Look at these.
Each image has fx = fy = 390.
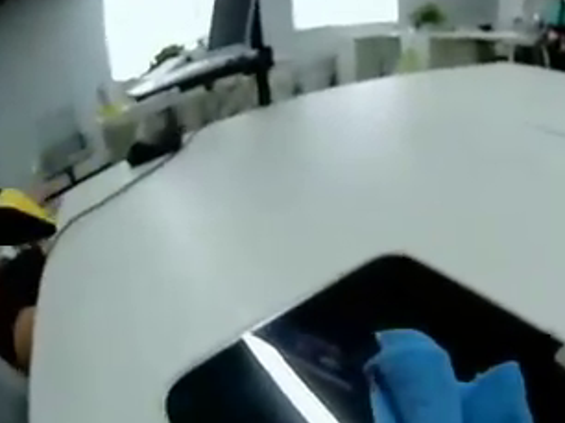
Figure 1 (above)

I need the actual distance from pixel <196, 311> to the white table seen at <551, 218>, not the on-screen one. approx. 24.5 centimetres
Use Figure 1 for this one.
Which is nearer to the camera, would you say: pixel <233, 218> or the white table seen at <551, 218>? the white table seen at <551, 218>
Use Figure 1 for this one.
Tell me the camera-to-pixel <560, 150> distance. approx. 33.4 centimetres
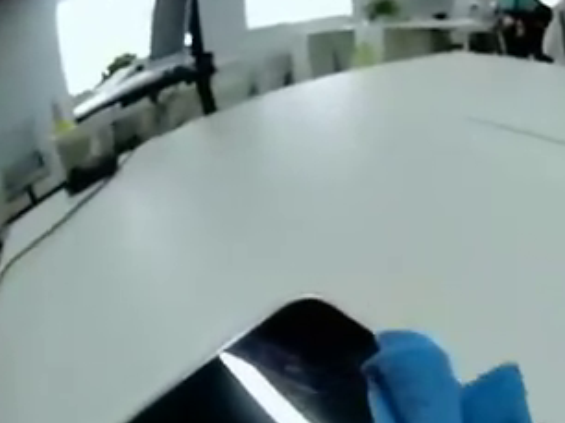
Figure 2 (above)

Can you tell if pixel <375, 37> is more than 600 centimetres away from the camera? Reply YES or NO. NO
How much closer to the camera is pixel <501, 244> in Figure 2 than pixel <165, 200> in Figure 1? 21.2 centimetres
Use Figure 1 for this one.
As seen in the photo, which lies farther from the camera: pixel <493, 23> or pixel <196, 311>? pixel <493, 23>
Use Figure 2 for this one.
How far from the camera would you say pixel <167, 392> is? approx. 17.1 centimetres
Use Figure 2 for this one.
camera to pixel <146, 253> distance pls approx. 30.7 centimetres
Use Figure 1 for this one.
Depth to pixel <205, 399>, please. approx. 16.2 centimetres
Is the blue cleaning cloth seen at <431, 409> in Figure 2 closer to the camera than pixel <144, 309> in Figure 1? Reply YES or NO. YES
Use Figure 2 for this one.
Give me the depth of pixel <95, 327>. approx. 24.3 centimetres
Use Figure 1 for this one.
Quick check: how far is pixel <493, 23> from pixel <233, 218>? approx. 658.9 centimetres
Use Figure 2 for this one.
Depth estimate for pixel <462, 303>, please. approx. 17.4 centimetres
